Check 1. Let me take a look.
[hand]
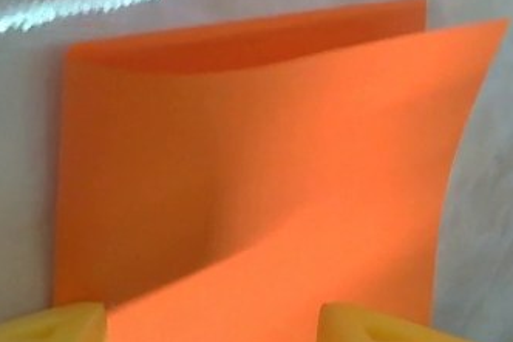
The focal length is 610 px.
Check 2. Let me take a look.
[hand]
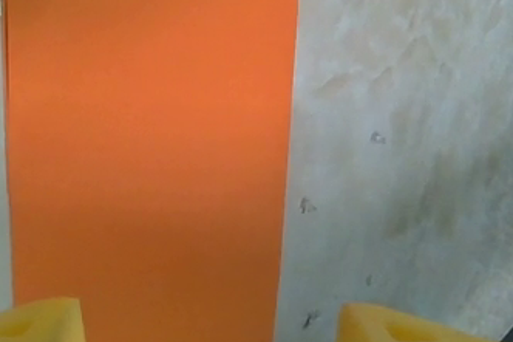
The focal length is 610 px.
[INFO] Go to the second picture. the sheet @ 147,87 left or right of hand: left
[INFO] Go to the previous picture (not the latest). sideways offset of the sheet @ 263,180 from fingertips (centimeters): 0.9 to the right
